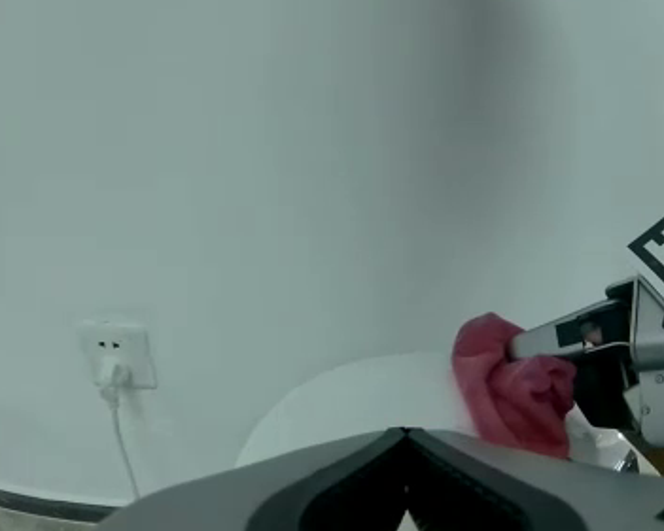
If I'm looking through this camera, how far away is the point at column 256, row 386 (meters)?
That's 0.344 m.
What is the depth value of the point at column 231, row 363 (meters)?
Depth: 0.327 m.
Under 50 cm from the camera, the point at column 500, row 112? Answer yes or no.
Yes.
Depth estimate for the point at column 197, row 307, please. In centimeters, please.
Roughly 29.7 cm.
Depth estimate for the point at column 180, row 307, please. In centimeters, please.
It's 29.3 cm away.
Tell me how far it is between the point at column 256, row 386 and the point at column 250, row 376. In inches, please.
About 0.6 in, straight-line.
